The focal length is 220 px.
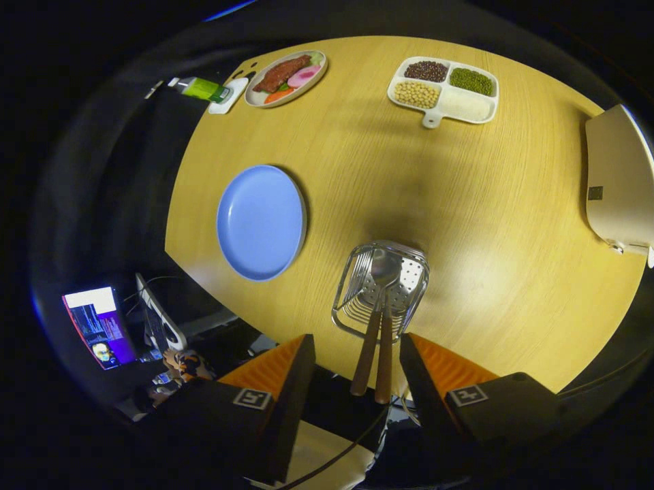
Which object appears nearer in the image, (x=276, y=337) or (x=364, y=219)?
(x=364, y=219)

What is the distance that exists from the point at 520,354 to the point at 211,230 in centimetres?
62.7

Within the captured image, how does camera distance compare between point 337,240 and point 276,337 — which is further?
point 276,337

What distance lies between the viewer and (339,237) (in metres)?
0.310

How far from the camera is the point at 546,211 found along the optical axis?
0.174 metres

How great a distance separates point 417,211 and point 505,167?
14.0cm

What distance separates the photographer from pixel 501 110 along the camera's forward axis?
18.3cm

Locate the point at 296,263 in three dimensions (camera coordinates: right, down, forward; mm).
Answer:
(-48, 32, 345)

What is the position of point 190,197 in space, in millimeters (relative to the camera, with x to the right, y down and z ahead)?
(-360, -142, 492)

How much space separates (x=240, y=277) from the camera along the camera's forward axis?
411 mm

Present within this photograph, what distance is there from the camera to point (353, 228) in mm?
300

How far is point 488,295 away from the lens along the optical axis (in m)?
0.219

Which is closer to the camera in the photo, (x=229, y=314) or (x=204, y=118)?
(x=204, y=118)

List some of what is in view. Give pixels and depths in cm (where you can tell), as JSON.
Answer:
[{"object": "laptop screen", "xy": [99, 325]}, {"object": "spoon", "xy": [385, 327]}, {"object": "round wooden table", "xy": [496, 204], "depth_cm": 21.0}, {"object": "wire cutlery holder", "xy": [381, 289]}, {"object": "green bottle", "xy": [199, 88]}, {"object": "cream appliance", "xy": [629, 187]}]

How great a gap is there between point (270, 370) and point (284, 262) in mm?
259

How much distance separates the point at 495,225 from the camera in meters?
0.213

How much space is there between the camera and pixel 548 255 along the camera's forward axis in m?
0.176

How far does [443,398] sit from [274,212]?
34.7cm
